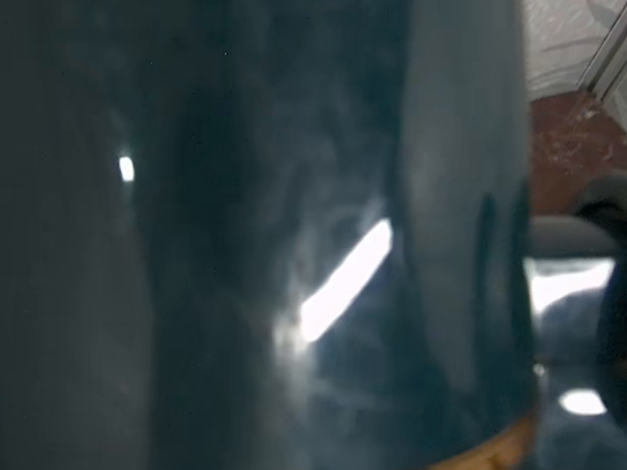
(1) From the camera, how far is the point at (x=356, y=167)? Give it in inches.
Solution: 2.0 in
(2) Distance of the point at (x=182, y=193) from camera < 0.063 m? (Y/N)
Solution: Y
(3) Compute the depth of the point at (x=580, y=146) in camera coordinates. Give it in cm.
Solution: 76.5 cm
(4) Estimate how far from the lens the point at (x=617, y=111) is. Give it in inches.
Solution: 34.0 in
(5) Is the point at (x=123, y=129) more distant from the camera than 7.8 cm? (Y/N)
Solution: N
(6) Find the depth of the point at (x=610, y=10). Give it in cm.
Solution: 78.5 cm
